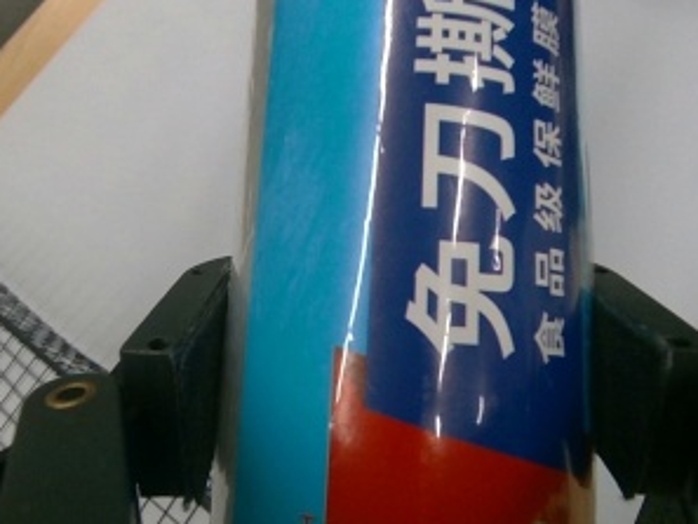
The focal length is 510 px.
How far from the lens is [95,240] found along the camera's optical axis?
33.6 cm

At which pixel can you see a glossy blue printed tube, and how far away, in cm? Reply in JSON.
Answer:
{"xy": [419, 262], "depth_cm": 6.6}

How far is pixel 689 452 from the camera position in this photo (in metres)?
0.070

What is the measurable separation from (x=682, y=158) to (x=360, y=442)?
0.942 ft

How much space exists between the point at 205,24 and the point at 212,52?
32 millimetres

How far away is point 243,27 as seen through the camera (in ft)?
1.257

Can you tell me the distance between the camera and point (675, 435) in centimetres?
6.9

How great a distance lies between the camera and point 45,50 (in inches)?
17.07

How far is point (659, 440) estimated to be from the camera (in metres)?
0.069

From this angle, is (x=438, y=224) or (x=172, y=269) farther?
(x=172, y=269)

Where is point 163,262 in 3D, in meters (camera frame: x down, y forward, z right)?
(0.000, 0.319, -0.117)

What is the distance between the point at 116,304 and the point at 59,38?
27.3cm

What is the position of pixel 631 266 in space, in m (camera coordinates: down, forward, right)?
(0.002, 0.259, 0.143)

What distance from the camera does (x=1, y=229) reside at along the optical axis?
1.173 feet

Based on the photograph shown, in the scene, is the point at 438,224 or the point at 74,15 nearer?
the point at 438,224

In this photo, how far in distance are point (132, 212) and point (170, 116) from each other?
7.8 centimetres

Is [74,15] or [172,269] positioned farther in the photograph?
[74,15]

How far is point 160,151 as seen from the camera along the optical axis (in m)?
0.353
